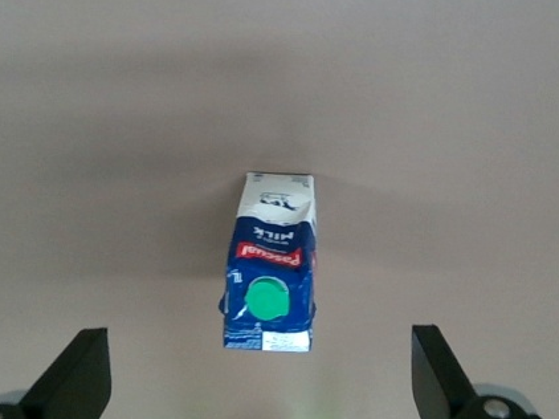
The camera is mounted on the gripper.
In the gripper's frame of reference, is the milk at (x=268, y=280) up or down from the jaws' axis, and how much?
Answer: 7.2cm down
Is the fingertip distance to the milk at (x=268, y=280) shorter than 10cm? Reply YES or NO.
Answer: NO
